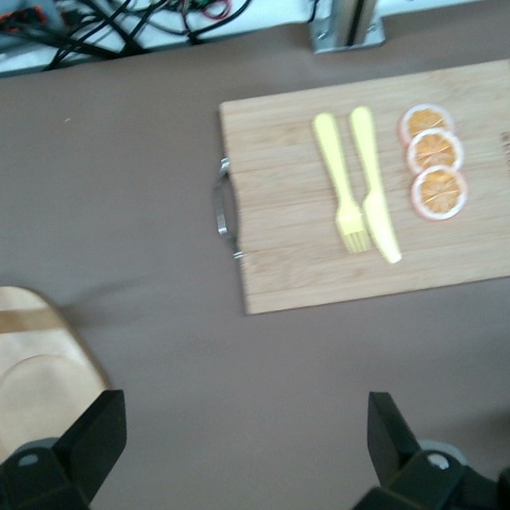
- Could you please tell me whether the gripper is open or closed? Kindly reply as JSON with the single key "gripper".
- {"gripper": "open"}
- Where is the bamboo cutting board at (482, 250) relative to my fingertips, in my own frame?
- Right 23.2 cm, up 4.9 cm, forward 27.3 cm
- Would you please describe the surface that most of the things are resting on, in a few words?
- A plain greyish-brown tabletop
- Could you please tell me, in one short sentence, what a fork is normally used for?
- A fork is normally used for picking up food and eating it.
